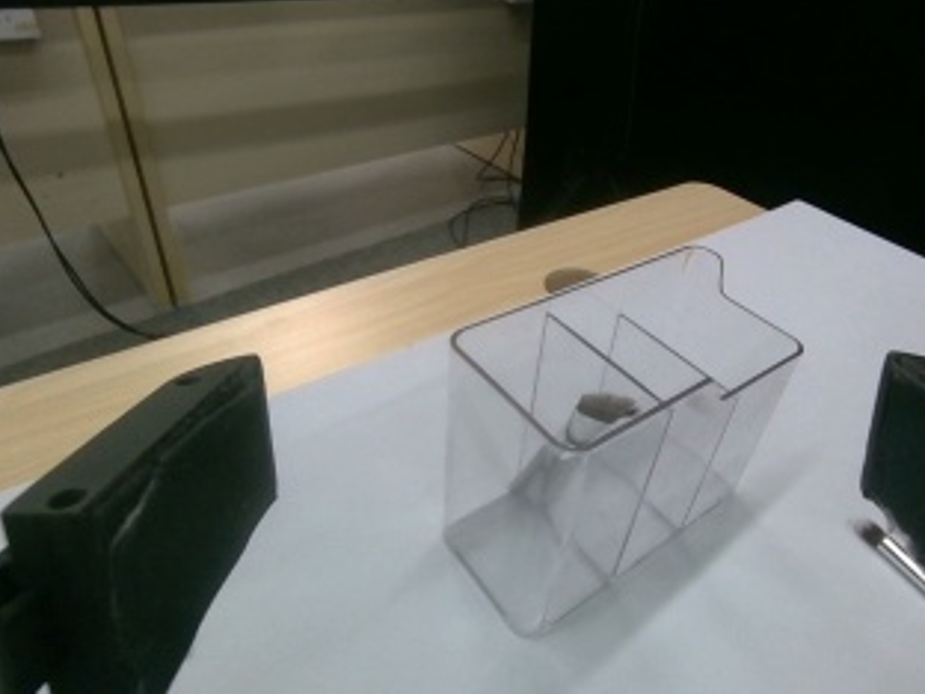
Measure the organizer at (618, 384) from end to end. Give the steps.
Physical span ≈ 14.6 cm
Opposite edges: (446, 521), (743, 305)
Apparent span = √((743 - 446)² + (521 - 305)²) = 367 px
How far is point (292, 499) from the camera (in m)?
0.269
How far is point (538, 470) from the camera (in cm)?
18.2
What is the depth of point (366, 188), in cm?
183.5
